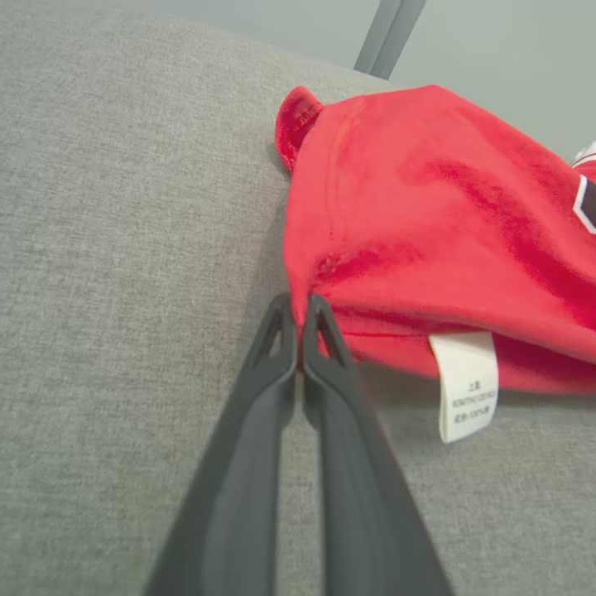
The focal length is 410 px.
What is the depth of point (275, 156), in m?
0.214
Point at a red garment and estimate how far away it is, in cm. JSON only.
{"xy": [454, 237], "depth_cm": 15.8}
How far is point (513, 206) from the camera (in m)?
0.168
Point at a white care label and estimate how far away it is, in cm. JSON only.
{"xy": [465, 354], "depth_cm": 13.1}
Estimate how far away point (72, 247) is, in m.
0.145
